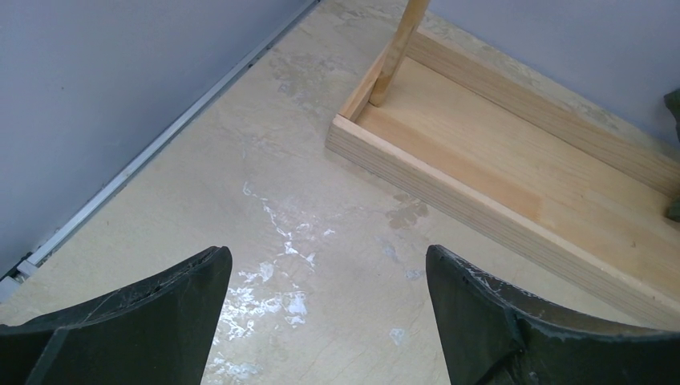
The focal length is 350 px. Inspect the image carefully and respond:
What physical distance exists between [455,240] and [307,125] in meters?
0.239

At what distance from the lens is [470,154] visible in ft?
1.585

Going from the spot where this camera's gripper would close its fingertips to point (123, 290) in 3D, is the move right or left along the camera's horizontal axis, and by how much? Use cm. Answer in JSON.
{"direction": "left", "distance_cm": 5.2}

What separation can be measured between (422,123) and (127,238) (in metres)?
0.391

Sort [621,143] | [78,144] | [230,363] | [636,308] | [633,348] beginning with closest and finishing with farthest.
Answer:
[633,348], [230,363], [78,144], [636,308], [621,143]

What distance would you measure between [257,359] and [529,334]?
1.034 feet

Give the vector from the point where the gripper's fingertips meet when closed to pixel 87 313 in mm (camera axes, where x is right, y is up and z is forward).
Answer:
(-50, -1, -72)

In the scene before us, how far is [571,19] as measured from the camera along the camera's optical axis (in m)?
0.523

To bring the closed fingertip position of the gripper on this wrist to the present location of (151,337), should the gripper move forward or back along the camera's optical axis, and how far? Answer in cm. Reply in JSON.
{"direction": "back", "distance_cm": 6.1}

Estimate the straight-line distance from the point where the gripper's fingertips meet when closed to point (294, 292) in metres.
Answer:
0.231

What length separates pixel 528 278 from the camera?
1.377 feet

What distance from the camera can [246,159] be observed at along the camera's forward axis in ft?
1.369

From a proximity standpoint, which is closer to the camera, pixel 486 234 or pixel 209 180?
pixel 209 180

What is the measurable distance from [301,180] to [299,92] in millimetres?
137

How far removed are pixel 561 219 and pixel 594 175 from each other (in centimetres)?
11.2

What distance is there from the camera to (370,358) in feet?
1.139

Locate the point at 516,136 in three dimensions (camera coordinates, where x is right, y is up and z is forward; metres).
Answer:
(0.257, 0.089, 0.515)

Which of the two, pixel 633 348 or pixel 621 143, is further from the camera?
pixel 621 143

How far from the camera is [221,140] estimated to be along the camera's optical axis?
0.422m

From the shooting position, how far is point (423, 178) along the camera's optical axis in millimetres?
405

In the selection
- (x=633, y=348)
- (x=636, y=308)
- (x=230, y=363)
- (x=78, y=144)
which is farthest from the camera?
(x=636, y=308)

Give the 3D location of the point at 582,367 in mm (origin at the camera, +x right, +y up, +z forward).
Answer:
(37, -27, 53)

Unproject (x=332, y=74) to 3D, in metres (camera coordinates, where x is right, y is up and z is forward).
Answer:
(-0.019, 0.176, 0.503)

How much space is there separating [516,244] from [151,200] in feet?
1.398

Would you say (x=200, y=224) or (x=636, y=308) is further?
(x=636, y=308)

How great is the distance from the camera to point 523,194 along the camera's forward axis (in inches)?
18.56

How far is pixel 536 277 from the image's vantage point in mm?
423
